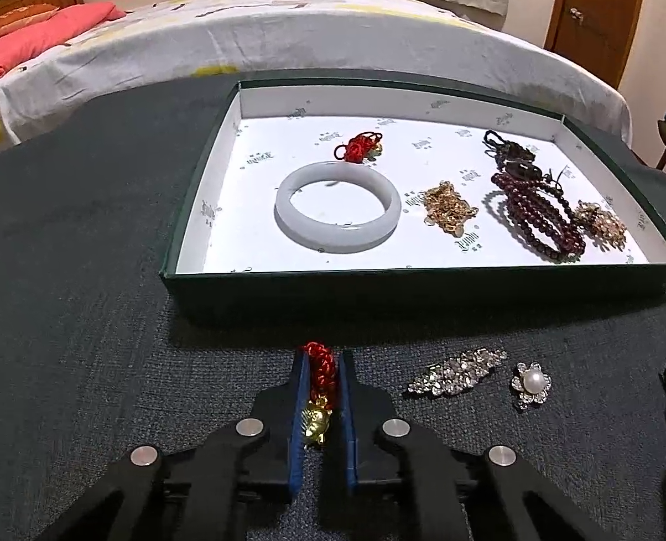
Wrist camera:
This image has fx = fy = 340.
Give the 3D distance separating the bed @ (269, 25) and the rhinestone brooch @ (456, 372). 0.524 m
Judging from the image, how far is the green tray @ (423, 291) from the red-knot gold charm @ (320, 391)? 0.054 m
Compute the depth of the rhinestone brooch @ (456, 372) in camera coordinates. 0.125 m
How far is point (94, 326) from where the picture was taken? 0.131 m
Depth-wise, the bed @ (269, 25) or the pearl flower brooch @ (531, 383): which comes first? the pearl flower brooch
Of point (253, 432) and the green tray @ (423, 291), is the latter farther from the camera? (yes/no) yes
